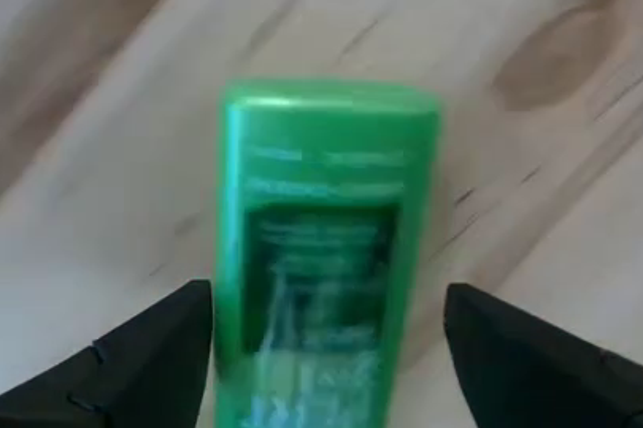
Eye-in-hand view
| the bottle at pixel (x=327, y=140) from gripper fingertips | 4.3 cm |
